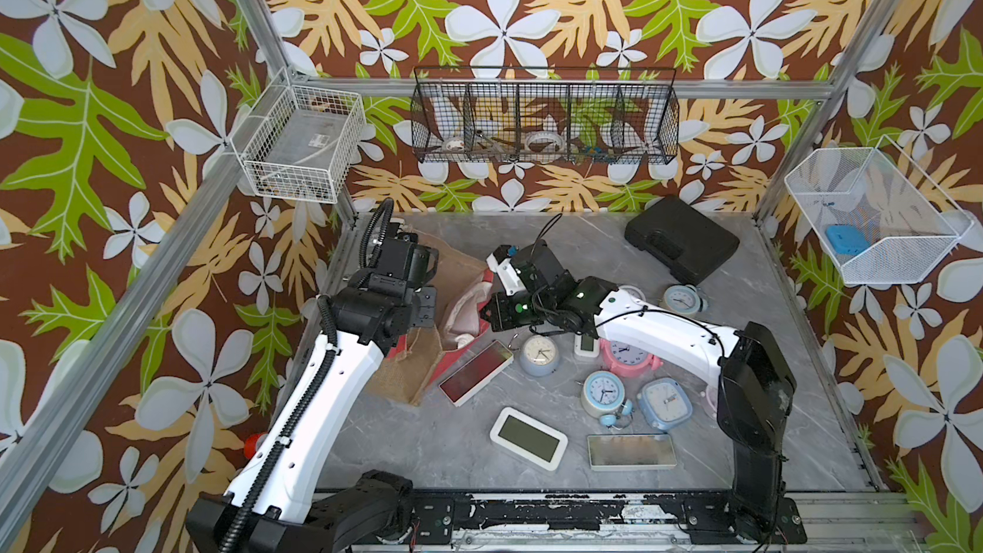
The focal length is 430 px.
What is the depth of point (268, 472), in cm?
39.6
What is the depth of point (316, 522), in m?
0.471
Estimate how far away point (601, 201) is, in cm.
124.1
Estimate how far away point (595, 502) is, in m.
0.775
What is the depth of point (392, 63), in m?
0.920
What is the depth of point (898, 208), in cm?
78.9
